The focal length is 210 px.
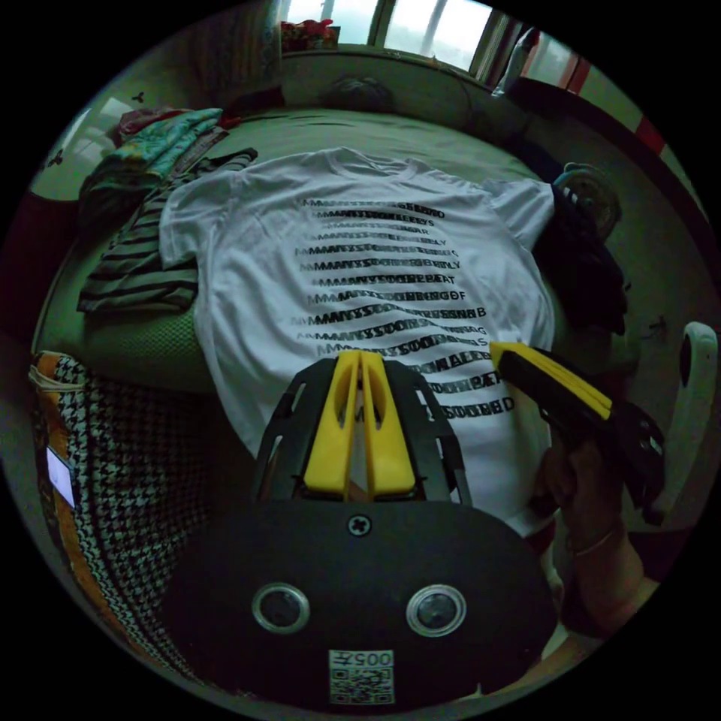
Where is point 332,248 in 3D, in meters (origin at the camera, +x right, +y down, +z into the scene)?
(-0.039, -0.148, 0.241)

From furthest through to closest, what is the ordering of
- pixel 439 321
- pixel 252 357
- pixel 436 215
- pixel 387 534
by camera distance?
pixel 436 215 → pixel 439 321 → pixel 252 357 → pixel 387 534

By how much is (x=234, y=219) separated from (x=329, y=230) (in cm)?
14.1

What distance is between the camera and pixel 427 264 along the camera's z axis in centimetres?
24.7

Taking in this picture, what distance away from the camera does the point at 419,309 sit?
23.3 cm

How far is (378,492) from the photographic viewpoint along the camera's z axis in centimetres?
6.1

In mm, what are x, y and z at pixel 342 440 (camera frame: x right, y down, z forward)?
(-7, 27, 75)

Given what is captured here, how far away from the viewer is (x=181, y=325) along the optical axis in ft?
0.643

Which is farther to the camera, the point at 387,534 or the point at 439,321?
the point at 439,321

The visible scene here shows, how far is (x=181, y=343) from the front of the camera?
0.646 ft

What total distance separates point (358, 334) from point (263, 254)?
16.0cm

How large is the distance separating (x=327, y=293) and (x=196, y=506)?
64.4 cm

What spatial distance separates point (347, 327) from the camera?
0.728 ft

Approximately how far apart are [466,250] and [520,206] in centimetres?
21.1

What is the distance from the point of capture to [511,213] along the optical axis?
0.927ft

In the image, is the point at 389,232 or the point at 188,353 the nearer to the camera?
the point at 188,353

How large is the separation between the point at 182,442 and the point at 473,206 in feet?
2.688

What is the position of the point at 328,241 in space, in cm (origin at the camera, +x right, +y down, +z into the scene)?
(-4.4, -16.1, 24.3)

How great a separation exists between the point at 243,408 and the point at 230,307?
112 mm

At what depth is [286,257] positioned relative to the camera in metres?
0.231

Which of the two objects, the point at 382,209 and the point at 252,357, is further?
the point at 382,209

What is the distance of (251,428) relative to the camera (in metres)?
0.197

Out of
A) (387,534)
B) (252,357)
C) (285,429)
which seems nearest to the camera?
(387,534)
